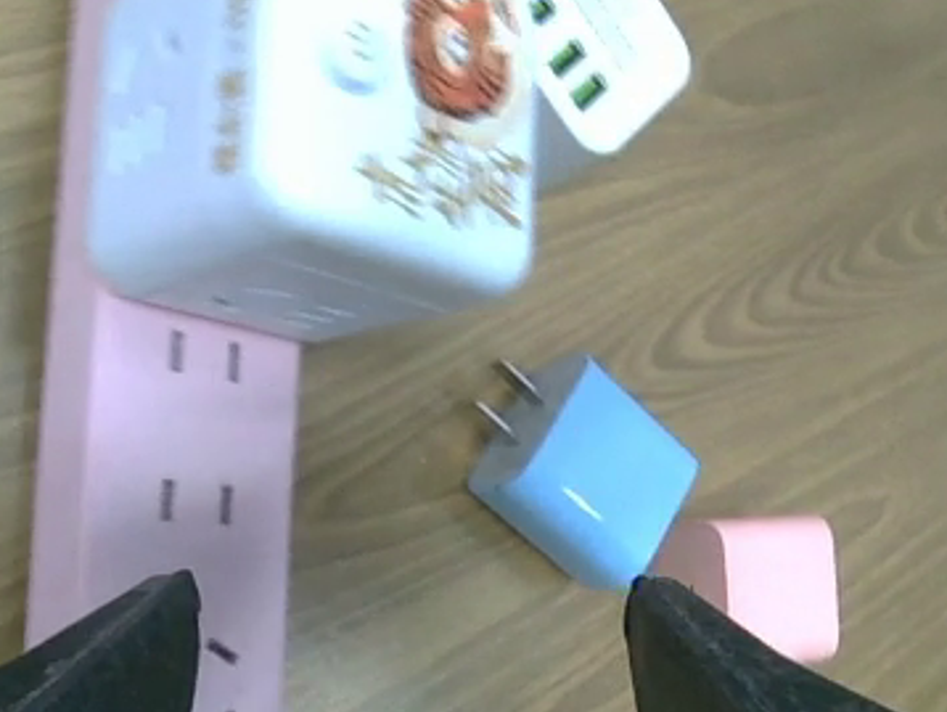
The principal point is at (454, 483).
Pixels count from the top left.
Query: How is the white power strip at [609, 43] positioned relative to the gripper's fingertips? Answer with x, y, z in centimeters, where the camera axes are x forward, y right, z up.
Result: 10.1, 4.4, 12.3
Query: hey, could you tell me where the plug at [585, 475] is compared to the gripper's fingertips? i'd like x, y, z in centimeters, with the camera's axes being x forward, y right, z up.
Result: 9.4, 3.7, 1.8
